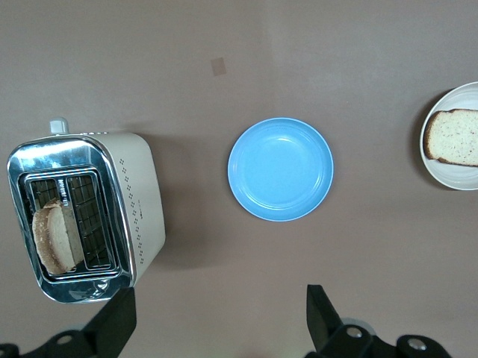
Query: Can you tell whether the blue plate located at [281, 162] is broader than 0.09m?
Options: Yes | No
Result: Yes
Query: distance from the blue plate located at [281, 162] to the toaster located at [100, 173]?
Options: 0.68m | 0.22m | 0.46m | 0.32m
Result: 0.32m
Query: How far is the toaster located at [100, 173] from me, looking through this camera?
Options: 0.26m | 0.39m
Result: 0.39m
